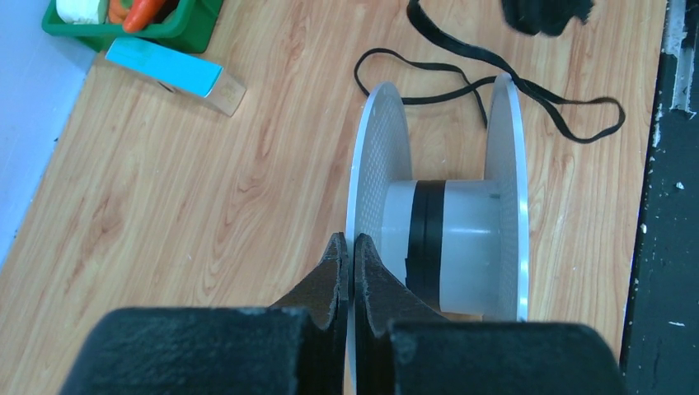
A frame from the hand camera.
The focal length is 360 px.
1. Hooking the green tray at pixel (x=183, y=34) and towing it leftward across the picture would take it which way, away from the centre or toward the centre?
Away from the centre.
2. With the camera's rightward direction counted as positive, is the sideways correction the gripper needs to line up with the spool positive or negative?
Positive.
3. If horizontal pixel positions are counted from the image's left edge, is the spool's value larger or smaller than the gripper's?
Larger.
